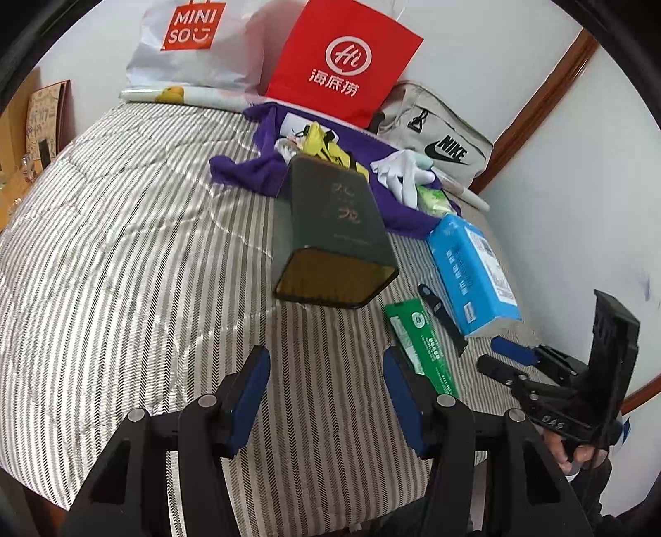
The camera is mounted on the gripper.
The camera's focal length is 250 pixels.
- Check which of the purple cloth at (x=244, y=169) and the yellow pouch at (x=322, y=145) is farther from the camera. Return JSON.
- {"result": "yellow pouch"}
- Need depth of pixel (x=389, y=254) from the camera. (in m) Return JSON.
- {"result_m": 0.177}
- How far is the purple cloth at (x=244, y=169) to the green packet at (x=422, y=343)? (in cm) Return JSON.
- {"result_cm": 23.7}
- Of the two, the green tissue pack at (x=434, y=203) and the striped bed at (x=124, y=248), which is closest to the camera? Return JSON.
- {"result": "striped bed"}
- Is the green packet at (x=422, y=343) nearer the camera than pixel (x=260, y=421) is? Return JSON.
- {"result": false}
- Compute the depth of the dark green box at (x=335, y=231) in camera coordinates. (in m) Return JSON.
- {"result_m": 0.162}
